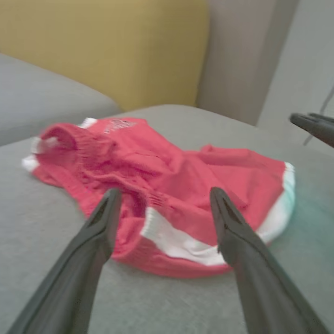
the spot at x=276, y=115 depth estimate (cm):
100.6
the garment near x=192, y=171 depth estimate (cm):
24.0
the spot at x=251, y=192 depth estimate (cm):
26.5
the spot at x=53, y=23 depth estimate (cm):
80.9
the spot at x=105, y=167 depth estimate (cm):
22.6
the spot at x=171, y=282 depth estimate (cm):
17.0
